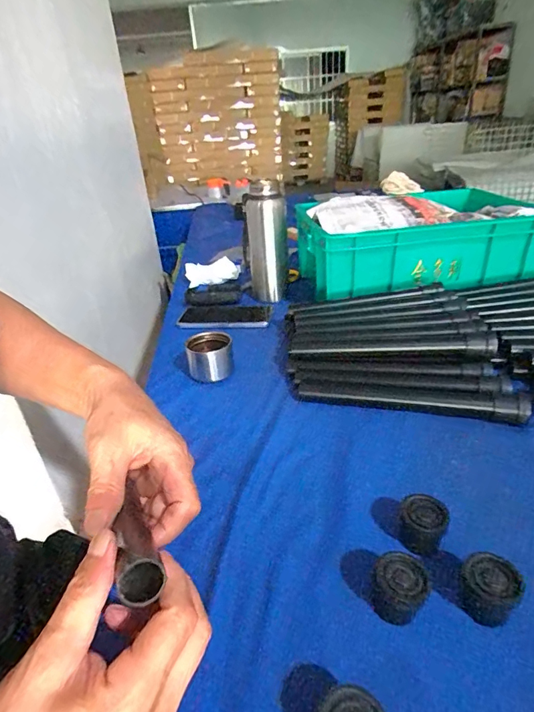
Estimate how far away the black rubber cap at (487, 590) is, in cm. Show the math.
Endpoints: (491, 553), (491, 627)
True size ≈ 5.1 cm
Size in pixels = 627 - 553 = 74 px
Focal length ≈ 410 px
Distance from the camera = focal length * true size / size in pixels = 410 * 5.1 / 74 = 28.3 cm
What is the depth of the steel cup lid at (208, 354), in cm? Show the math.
Endpoints: (208, 331), (208, 384)
True size ≈ 7.2 cm
Size in pixels = 384 - 331 = 53 px
Distance from the camera = focal length * true size / size in pixels = 410 * 7.2 / 53 = 55.7 cm
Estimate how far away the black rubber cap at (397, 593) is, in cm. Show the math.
Endpoints: (399, 551), (399, 625)
True size ≈ 5.1 cm
Size in pixels = 625 - 551 = 74 px
Distance from the camera = focal length * true size / size in pixels = 410 * 5.1 / 74 = 28.3 cm
